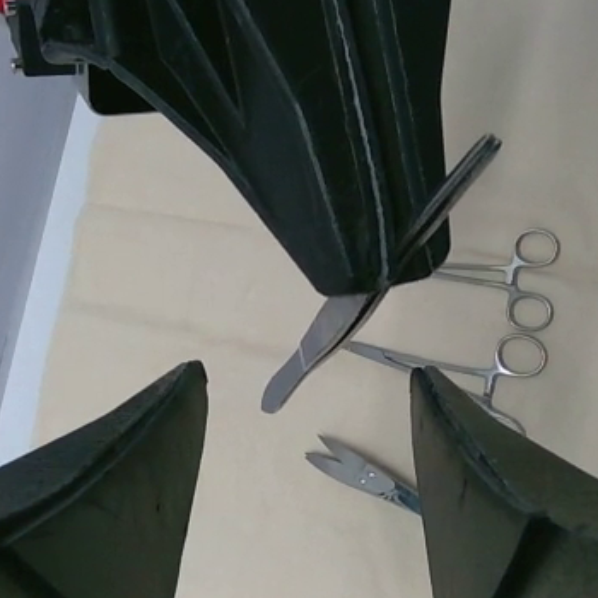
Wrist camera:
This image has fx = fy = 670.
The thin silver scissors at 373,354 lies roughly 0.275 meters from the fingertips.
